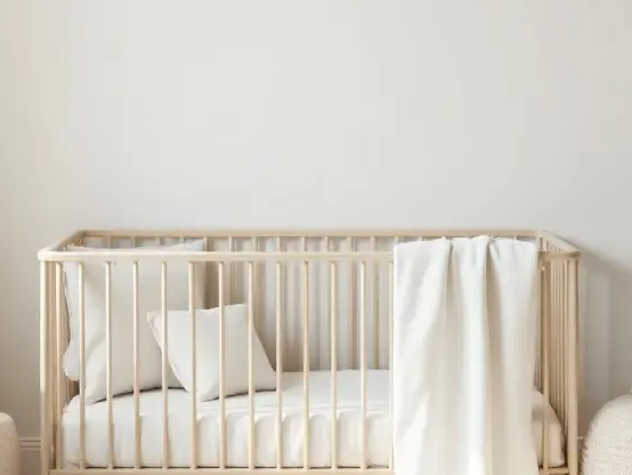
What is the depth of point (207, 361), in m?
3.062
